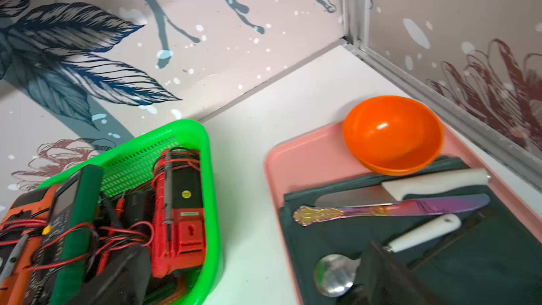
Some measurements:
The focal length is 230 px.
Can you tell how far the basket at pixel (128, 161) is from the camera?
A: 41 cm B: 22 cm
A
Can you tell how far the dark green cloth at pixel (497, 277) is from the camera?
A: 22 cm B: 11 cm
A
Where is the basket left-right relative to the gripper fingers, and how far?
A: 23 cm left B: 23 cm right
A
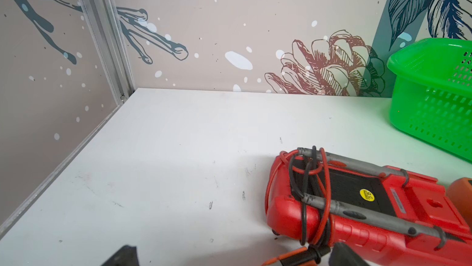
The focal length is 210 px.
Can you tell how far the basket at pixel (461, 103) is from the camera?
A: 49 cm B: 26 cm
B
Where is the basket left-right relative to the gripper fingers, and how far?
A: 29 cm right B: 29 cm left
A
